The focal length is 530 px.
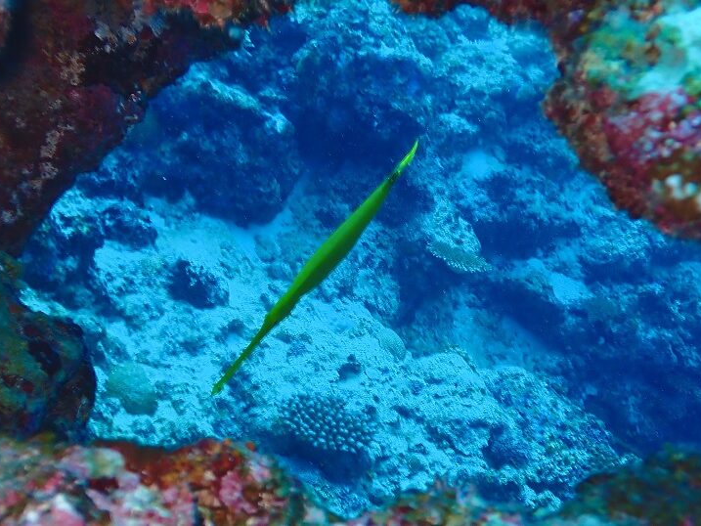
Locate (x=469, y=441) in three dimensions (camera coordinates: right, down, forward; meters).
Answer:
(2.02, 3.02, 9.01)

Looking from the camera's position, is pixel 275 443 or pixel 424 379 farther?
pixel 424 379

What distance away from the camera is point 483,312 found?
12.0 meters

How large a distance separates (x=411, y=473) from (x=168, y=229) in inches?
224

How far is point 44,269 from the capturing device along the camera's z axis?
6.63 meters

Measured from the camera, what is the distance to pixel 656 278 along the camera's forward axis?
1337 cm

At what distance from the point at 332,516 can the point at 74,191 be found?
7419 millimetres

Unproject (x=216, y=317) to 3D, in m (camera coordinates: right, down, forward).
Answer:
(-2.16, 0.88, 8.49)

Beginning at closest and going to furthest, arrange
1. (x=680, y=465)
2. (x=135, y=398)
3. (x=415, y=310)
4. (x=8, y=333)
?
1. (x=680, y=465)
2. (x=8, y=333)
3. (x=135, y=398)
4. (x=415, y=310)

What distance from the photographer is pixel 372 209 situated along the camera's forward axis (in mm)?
2166

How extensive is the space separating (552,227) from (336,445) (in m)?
8.40

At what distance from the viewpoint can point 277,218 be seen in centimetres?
1060

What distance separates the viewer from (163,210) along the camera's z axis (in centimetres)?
934

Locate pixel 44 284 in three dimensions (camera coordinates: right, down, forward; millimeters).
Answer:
(-3910, 281, 6688)

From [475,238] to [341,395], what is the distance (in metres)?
5.39

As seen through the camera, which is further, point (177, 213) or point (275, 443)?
point (177, 213)

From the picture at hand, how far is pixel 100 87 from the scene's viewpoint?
10.8 feet

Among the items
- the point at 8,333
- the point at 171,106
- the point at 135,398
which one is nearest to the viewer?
the point at 8,333

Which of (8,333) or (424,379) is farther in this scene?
(424,379)

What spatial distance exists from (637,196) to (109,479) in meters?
2.05

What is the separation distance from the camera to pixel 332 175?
11.0 m

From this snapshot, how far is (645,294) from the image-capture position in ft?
41.1

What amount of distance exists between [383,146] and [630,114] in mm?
9140
